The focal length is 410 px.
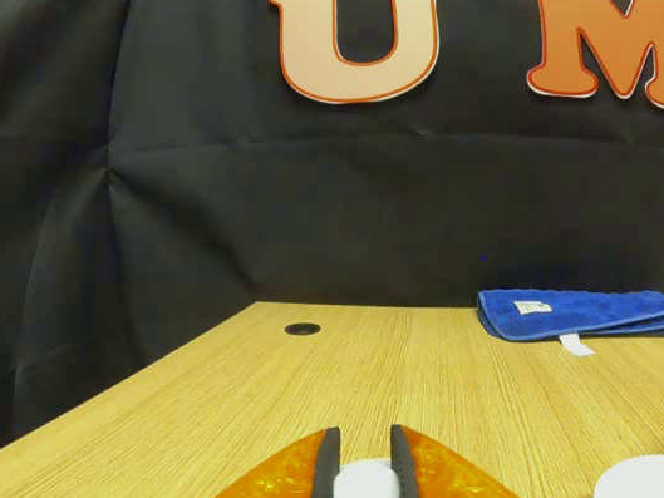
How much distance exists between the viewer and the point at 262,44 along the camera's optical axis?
2.132 feet

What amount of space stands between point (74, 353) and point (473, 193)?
2.509 ft

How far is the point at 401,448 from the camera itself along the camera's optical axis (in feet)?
0.40

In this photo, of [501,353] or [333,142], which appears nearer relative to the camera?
[501,353]

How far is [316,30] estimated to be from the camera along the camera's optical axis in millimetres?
623

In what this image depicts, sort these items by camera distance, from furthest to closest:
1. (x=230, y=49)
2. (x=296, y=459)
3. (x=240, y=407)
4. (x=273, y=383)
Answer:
(x=230, y=49) > (x=273, y=383) > (x=240, y=407) > (x=296, y=459)

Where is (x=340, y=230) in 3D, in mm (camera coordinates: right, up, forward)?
(15, 38, 708)

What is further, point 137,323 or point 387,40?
point 137,323

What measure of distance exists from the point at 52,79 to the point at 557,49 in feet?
2.77

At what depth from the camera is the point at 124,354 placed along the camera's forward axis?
0.71m

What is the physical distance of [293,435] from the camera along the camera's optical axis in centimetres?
32.9

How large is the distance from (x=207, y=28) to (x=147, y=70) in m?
0.15

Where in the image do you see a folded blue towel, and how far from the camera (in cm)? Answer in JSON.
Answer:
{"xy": [586, 314], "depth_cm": 53.2}

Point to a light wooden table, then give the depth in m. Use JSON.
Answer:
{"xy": [157, 415], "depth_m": 0.349}

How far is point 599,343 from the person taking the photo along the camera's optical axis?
18.98 inches

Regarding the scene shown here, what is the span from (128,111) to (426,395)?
0.72 m

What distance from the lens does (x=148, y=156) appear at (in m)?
0.67

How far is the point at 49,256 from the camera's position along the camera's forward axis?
548 millimetres

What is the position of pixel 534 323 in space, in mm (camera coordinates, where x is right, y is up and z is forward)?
(306, -127, 545)
